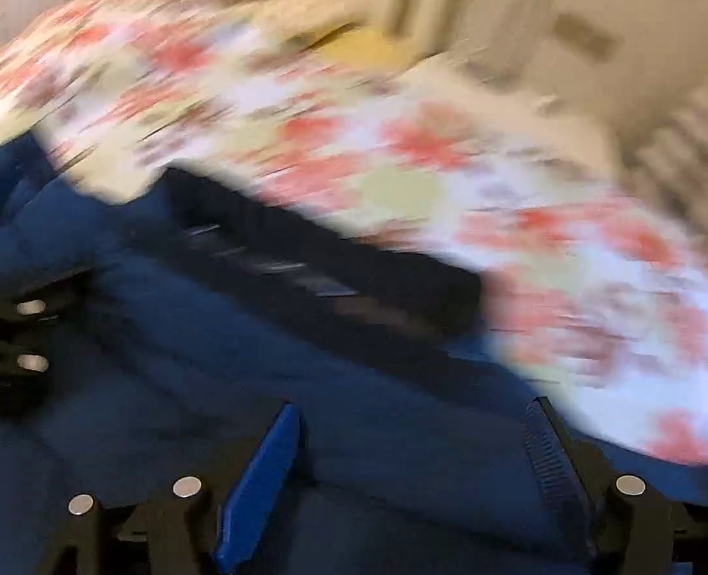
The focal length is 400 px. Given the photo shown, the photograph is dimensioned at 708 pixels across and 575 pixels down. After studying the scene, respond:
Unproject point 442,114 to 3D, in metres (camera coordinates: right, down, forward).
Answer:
(0.078, -0.163, 0.345)

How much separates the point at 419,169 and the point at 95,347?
23.5 centimetres

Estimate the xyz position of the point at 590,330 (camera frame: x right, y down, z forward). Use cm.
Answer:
(14.3, 2.5, 21.2)

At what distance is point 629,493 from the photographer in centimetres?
5.8

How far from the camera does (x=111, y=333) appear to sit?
0.15 m

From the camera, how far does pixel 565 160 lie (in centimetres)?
34.3

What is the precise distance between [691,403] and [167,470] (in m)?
0.29

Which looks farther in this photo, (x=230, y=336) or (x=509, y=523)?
(x=230, y=336)

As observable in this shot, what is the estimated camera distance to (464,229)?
0.25 metres

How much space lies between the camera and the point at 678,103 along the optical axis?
0.72 metres

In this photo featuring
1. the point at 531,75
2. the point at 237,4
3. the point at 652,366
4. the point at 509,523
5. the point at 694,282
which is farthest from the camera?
the point at 531,75

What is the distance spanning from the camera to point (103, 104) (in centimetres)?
28.8

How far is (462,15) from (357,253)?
102.7cm

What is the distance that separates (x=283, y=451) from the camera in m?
0.10

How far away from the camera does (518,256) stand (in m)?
0.24

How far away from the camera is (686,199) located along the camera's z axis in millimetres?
591

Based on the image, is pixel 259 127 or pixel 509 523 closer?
pixel 509 523

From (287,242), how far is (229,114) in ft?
0.54

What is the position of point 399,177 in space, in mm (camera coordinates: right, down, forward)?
(30, -76, 268)

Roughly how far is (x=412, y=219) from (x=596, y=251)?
0.483 feet

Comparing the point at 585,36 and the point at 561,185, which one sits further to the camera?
the point at 585,36

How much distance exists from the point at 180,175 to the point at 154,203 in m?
0.02

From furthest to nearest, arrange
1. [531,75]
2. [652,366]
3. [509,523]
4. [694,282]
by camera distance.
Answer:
[531,75], [694,282], [652,366], [509,523]
